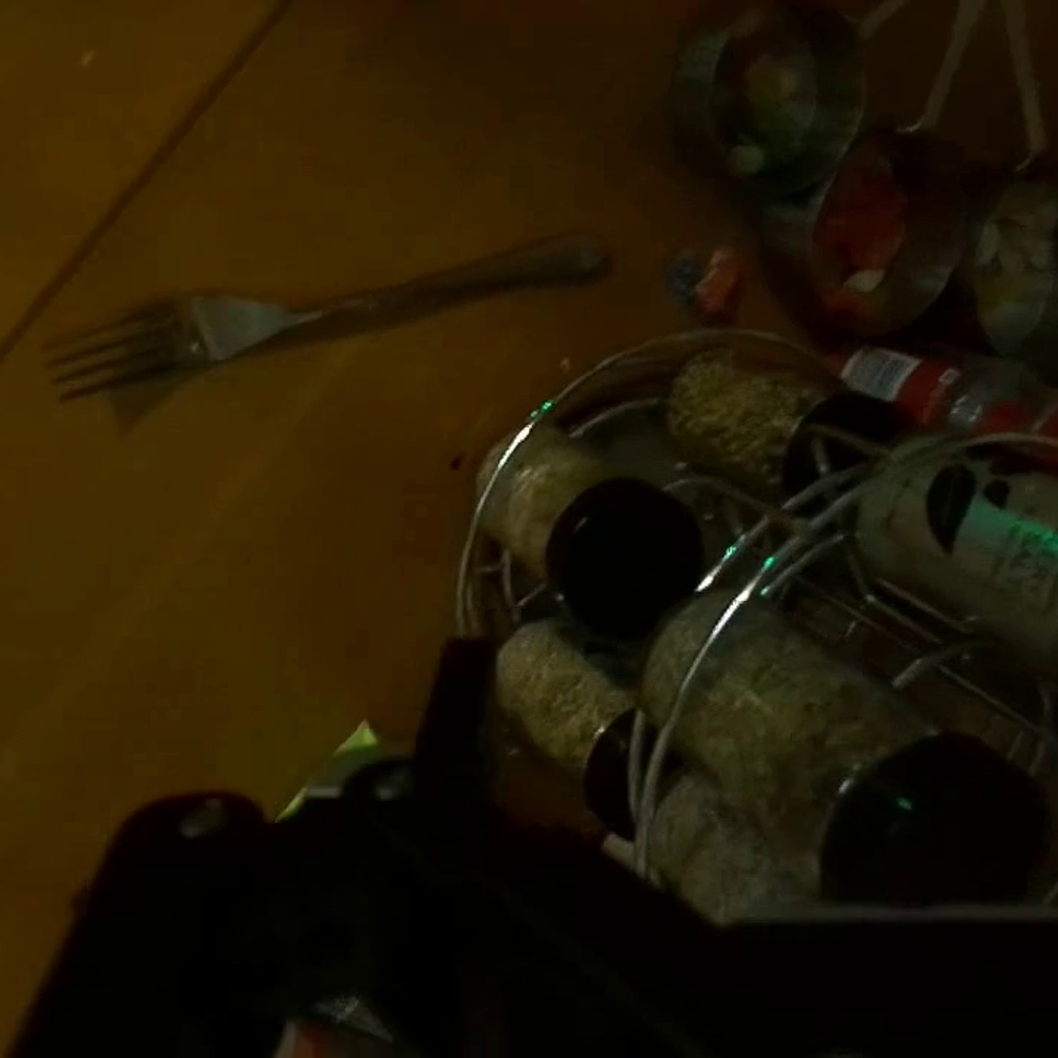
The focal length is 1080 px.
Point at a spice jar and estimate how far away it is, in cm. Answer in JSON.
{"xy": [589, 523], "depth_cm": 29.2}
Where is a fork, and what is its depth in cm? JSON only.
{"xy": [185, 332], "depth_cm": 32.8}
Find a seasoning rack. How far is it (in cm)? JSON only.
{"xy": [792, 570], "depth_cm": 26.9}
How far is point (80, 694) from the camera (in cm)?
35.8
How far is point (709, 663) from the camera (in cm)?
24.4
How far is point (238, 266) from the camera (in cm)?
32.9
